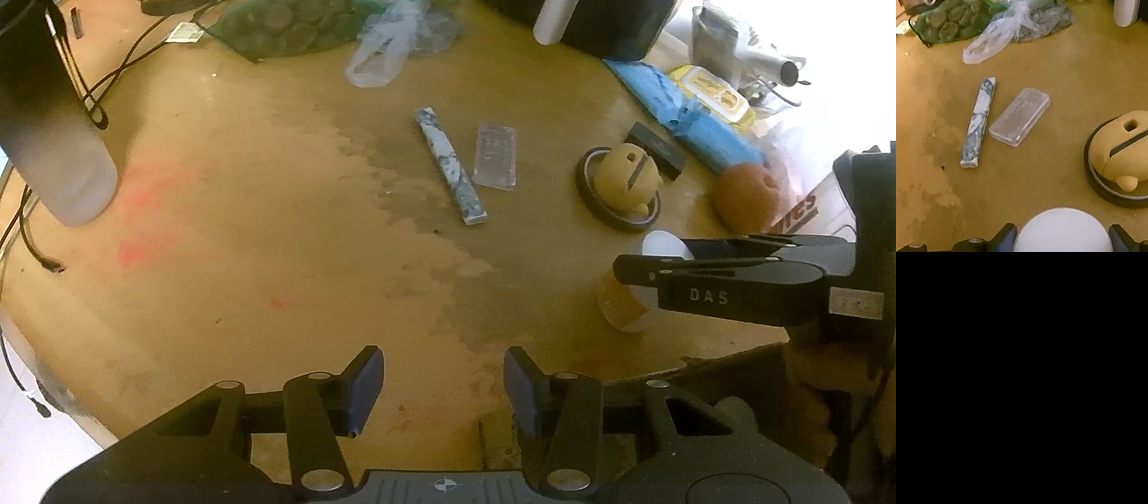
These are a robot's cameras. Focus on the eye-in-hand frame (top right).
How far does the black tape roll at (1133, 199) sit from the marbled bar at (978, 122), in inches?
Around 7 in, point to point.
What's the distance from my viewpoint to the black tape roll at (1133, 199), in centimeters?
Maybe 19 cm.
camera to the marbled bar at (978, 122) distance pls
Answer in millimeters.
The depth is 281 mm.
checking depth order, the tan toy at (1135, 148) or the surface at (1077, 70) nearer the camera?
It's the tan toy at (1135, 148).
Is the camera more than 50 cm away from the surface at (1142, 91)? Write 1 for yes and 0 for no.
0
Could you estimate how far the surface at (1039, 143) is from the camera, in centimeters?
26 cm.
